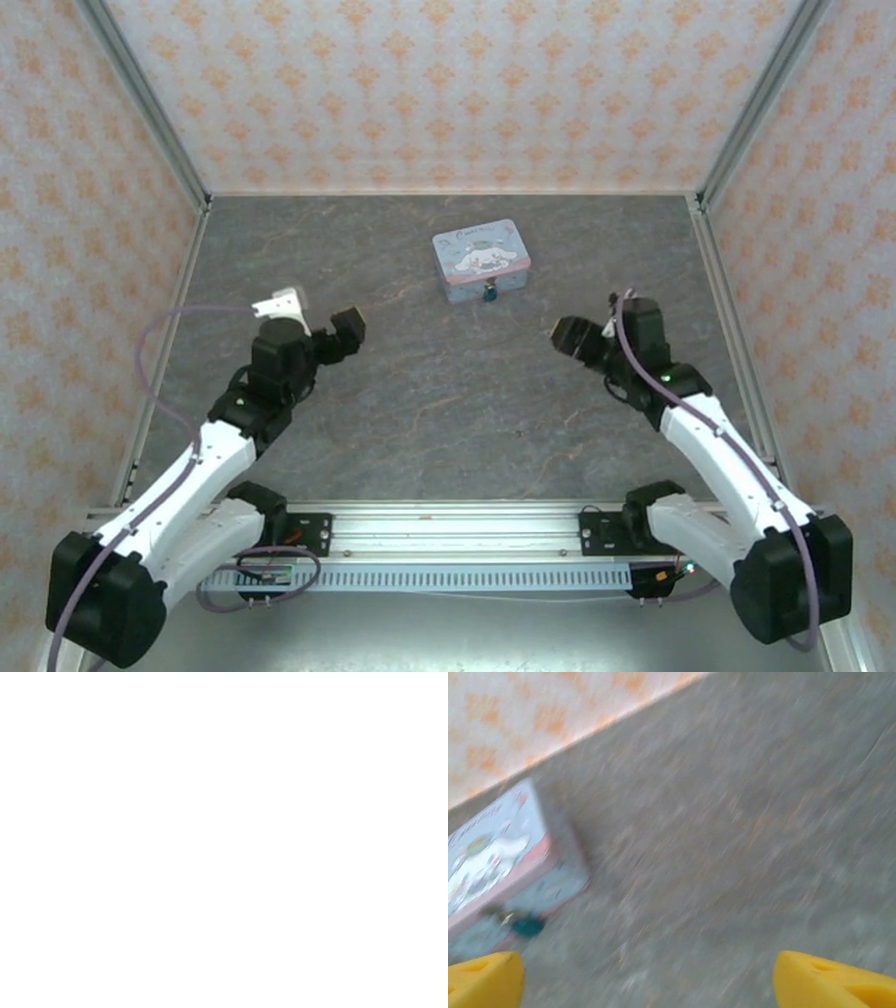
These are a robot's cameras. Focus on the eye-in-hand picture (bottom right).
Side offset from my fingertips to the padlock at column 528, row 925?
left by 12.6 cm

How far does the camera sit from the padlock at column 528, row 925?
32.3 cm

